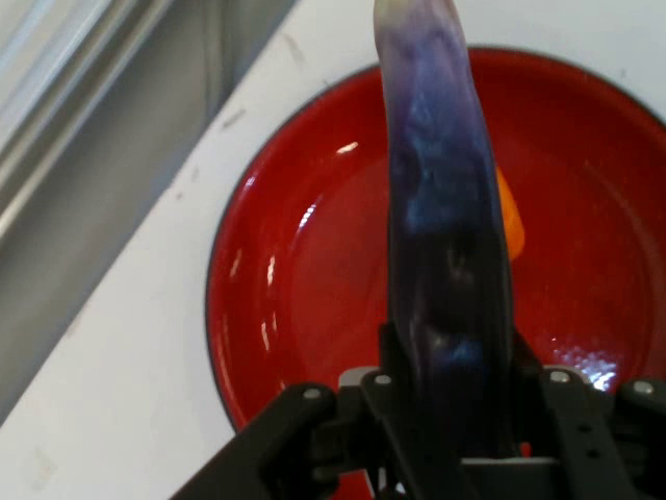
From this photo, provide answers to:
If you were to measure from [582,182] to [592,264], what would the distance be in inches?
1.65

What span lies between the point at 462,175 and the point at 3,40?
0.347 metres

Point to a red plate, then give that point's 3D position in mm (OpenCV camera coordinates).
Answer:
(303,280), at (-17, 18, 356)

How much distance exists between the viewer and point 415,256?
0.160 meters

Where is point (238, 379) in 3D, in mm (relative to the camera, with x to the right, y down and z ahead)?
(-50, 69, 333)

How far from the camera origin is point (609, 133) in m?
0.307

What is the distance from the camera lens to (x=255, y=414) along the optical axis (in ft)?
1.082

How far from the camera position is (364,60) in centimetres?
37.7

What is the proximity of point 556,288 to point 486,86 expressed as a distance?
11.0 cm

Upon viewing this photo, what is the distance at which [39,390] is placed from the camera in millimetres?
391

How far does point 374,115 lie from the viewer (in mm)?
351

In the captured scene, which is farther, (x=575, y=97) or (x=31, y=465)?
(x=31, y=465)

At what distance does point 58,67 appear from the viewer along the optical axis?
1.249ft

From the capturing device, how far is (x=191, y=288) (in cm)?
37.7

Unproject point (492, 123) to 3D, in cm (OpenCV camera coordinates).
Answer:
(8.6, -6.8, 34.1)

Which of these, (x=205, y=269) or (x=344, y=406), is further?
(x=205, y=269)

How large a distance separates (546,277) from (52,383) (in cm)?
29.7

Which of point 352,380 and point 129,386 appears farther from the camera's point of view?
point 129,386
